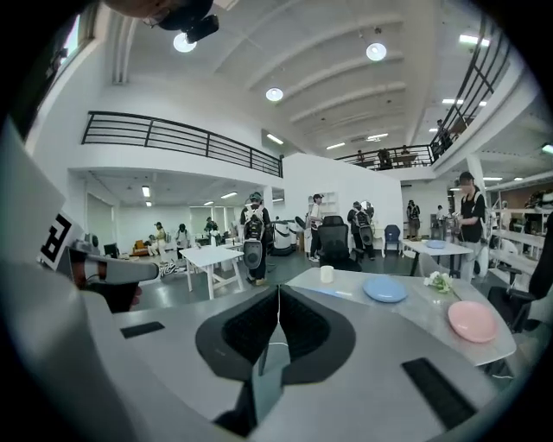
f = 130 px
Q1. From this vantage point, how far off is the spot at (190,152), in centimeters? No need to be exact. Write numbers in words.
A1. Two hundred seventy centimetres.

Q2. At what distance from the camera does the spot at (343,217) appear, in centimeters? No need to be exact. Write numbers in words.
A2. Three hundred seventy-three centimetres.

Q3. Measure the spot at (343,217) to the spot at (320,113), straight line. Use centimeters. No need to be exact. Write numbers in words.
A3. Five hundred twelve centimetres.

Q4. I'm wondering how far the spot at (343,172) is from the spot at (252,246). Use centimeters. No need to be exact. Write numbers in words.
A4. Three hundred fifty-three centimetres.

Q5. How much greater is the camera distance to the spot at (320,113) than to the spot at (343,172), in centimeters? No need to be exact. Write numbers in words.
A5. One hundred nineteen centimetres.

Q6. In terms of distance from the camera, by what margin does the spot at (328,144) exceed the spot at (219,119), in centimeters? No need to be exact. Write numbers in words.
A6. Four hundred thirteen centimetres.

